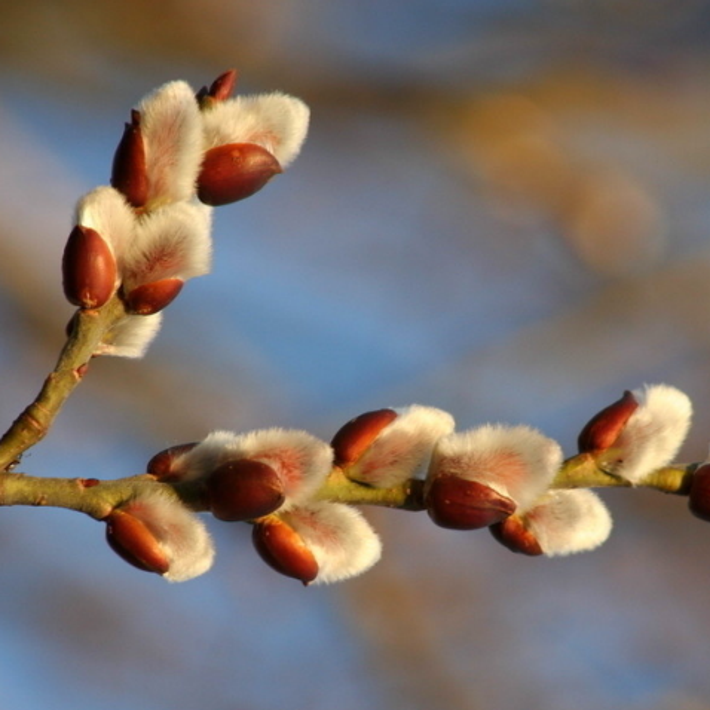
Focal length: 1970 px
Query: How far from the camera would you say the fuzzy white catkin @ x=501, y=459 is? Reply in plain English.
Result: Roughly 8.2 in.
Query: What's the range from the camera to the reddish brown bud scale @ x=131, y=164? Reply in plain English.
Result: That's 8.1 in.
Query: How distant is the fuzzy white catkin @ x=501, y=459 from the reddish brown bud scale @ x=131, y=164? Reply in plain English.
Result: Close to 1.9 in.
Query: Measure the straight-line distance from pixel x=299, y=479 to pixel x=254, y=147. Reply in plain English.
Result: Just about 1.4 in.
Query: Depth estimate for pixel x=290, y=550, please. Reply in plain English.
Result: It's 8.3 in away.
Query: What is the depth value of pixel x=299, y=479? Reply in plain English.
Result: 8.1 in, roughly.
